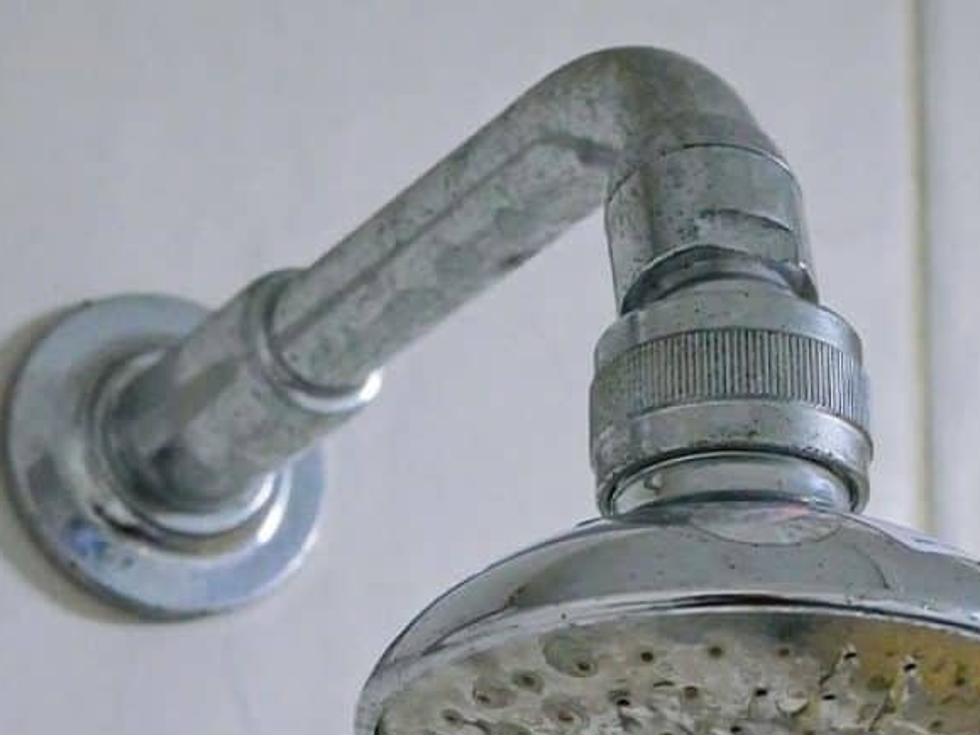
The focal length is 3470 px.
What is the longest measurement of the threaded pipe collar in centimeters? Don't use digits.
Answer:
Three centimetres.
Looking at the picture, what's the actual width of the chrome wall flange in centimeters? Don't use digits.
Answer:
Five centimetres.
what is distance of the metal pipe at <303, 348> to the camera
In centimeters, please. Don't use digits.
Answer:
Forty-eight centimetres.
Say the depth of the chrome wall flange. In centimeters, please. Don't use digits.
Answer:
Fifty-four centimetres.
